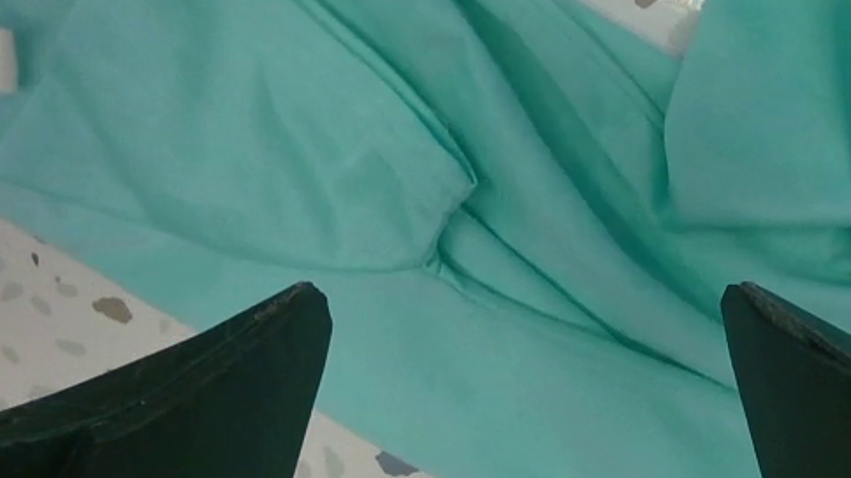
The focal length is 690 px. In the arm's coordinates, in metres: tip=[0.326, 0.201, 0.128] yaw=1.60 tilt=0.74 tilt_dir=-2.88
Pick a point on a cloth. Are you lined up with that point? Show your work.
Cloth: at (287, 81)
Going straight down, the gripper lands at: (588, 213)
Offset right in the picture ≈ -0.120 m
Offset up in the picture ≈ 0.049 m
Picture right, in the arm's axes = (cos(yaw), sin(yaw)) = (cos(1.60), sin(1.60)) = (-0.029, 1.000)
Picture up, in the arm's axes = (-sin(yaw), cos(yaw)) = (-1.000, -0.029)
Move = offset right × picture right + offset up × picture up = -0.120 × (-0.029, 1.000) + 0.049 × (-1.000, -0.029) = (-0.046, -0.121) m
Target = tip + move = (0.326, 0.201) + (-0.046, -0.121) = (0.280, 0.080) m
Distance to move = √((-0.046)² + (-0.121)²) = 0.129 m
Lined up (within 0.02 m)? 0.129 ≥ 0.02, so no
